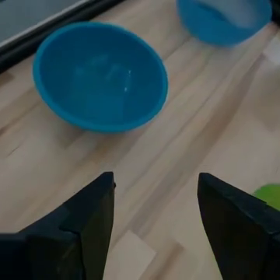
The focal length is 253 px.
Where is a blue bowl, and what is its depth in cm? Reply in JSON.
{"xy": [102, 74], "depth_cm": 34.1}
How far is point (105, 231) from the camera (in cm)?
8.3
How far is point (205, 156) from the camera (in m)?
0.35
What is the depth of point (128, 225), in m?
0.28
